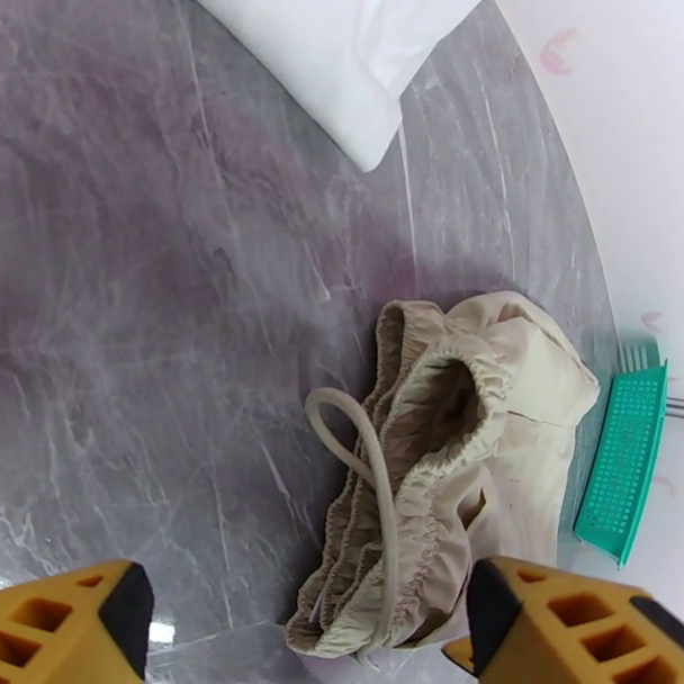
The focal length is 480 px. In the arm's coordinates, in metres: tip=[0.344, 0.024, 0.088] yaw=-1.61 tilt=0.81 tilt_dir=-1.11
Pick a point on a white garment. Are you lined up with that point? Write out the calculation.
White garment: pixel (344, 55)
Going straight down, the gripper lands at: (151, 473)
Error right in the image ~ 0.060 m
Error up in the image ~ 0.150 m
Image right, in the arm's axes = (cos(yaw), sin(yaw)) = (cos(-1.61), sin(-1.61)) = (-0.039, -0.999)
Image up, in the arm's axes = (-sin(yaw), cos(yaw)) = (0.999, -0.039)
Move = error right * image right + error up * image up = 0.060 * (-0.039, -0.999) + 0.150 * (0.999, -0.039) = (0.148, -0.066) m
Goal = tip + move = (0.344, 0.024) + (0.148, -0.066) = (0.492, -0.042) m
Length of the move = sqrt(0.148**2 + (-0.066)**2) = 0.162 m
Lined up (within 0.02 m)? 0.162 >= 0.02, so no
